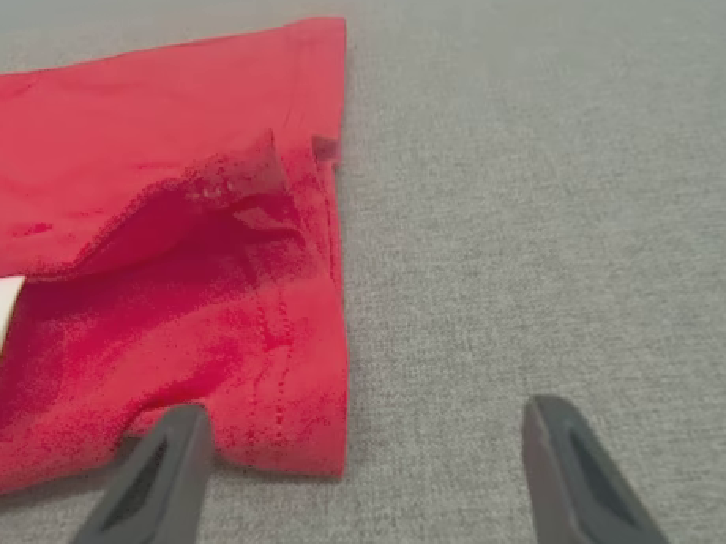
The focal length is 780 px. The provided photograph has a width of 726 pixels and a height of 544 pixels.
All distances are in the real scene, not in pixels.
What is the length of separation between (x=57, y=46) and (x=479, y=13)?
0.586 ft

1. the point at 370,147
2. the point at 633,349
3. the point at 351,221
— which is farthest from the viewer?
the point at 370,147

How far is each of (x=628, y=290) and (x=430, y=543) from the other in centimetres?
8.0

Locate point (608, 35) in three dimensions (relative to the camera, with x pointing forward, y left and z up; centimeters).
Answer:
(28.6, -8.6, 8.3)

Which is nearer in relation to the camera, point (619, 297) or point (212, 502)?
point (212, 502)

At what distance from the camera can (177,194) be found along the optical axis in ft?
0.555

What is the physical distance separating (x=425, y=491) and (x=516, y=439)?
2.2 centimetres

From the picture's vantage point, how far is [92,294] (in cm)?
17.3

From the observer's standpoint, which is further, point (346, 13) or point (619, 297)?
point (346, 13)

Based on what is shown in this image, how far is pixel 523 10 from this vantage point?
1.032 ft

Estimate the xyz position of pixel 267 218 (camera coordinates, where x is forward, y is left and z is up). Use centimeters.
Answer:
(18.1, 2.2, 1.2)

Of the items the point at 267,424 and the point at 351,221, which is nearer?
the point at 267,424

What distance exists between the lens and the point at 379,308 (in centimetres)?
18.3

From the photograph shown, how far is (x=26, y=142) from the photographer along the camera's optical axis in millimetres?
263

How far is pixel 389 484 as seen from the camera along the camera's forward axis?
14.7 cm

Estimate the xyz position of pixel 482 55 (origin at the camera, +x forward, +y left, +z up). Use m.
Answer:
(0.284, -0.041, 0.075)

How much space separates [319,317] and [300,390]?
0.073 feet

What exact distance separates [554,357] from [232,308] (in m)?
0.072

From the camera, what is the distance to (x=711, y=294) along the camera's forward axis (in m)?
0.179

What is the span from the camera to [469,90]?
26.2 cm

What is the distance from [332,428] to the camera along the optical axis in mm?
151

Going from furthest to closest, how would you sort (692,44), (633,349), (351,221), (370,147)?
(692,44) > (370,147) > (351,221) > (633,349)

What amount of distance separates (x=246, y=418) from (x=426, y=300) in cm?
5.5
